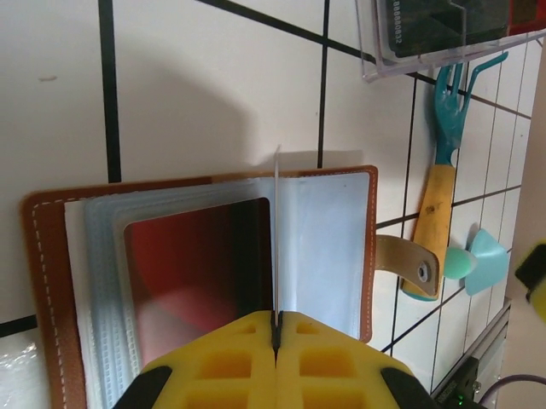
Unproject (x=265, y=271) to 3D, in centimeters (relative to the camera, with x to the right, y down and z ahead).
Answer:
(-0.2, 2.7, 13.9)

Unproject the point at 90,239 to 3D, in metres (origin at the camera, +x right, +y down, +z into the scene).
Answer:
(-0.053, 0.010, 0.098)

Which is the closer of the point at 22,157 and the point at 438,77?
the point at 22,157

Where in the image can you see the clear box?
(444, 56)

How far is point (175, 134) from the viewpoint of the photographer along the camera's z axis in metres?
0.115

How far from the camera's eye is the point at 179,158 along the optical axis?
0.386ft

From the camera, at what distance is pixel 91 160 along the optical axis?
98mm

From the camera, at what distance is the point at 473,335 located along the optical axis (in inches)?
17.18

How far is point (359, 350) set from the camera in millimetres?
69

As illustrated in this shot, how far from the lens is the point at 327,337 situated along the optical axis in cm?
7.5

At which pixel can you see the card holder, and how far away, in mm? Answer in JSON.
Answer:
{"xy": [47, 290], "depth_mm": 93}

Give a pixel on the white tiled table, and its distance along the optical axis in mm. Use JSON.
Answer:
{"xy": [196, 85], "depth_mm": 118}

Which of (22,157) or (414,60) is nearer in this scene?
(22,157)

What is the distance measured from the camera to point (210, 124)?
12.4 centimetres

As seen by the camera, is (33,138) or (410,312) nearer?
(33,138)

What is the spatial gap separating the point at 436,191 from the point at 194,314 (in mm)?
201

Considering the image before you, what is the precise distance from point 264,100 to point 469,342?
449mm

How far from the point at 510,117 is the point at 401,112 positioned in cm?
29.2

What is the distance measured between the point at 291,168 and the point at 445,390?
0.358 metres

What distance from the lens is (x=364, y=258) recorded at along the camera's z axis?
18.9 cm
